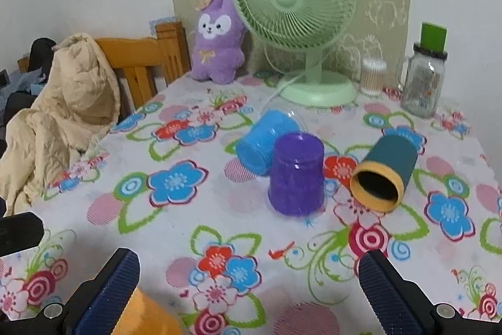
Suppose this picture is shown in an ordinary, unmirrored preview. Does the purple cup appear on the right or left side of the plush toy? right
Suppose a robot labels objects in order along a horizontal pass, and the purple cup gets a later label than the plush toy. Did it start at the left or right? left
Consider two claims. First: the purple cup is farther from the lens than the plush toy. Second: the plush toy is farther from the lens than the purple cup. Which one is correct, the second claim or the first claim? the second claim
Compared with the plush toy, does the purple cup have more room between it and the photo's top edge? yes
